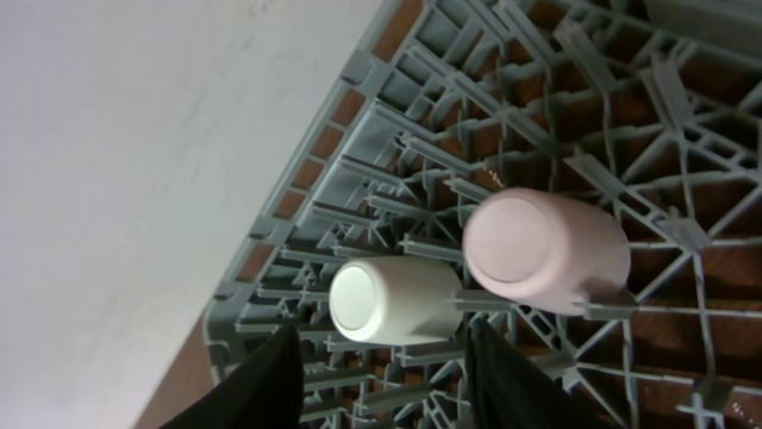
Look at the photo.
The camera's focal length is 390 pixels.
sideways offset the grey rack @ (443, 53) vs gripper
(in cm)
Something like 6.1 centimeters to the right.

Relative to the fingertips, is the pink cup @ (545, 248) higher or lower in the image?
In the image, the pink cup @ (545, 248) appears higher than the fingertips.

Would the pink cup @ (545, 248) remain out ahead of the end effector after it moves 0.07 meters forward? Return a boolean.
True

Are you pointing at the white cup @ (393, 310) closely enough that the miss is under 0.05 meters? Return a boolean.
False

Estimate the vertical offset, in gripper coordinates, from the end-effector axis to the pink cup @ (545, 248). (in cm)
The up/down offset of the pink cup @ (545, 248) from the tool axis, in the end effector's frame, is 2.2 centimeters down.

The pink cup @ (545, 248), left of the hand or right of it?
Right, I think.

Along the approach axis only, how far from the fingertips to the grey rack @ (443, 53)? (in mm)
331 millimeters along the approach axis.

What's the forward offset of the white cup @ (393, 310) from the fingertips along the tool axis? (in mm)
133 millimeters.

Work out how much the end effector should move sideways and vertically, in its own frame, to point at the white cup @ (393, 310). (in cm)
You'd move 1.0 centimeters to the right and 9.3 centimeters down.

